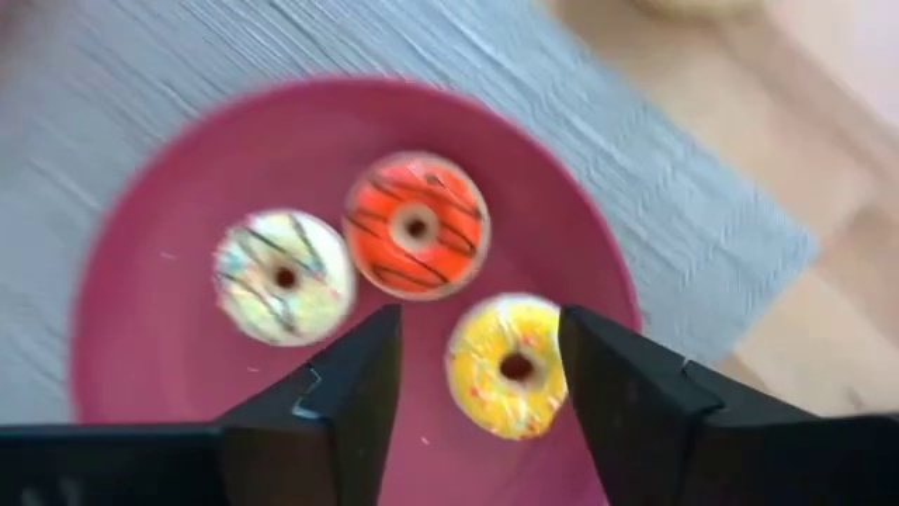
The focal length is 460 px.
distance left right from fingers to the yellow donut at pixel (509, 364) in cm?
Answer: Right: 1.1 centimeters
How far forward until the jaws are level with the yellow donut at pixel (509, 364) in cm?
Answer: 4.3 centimeters
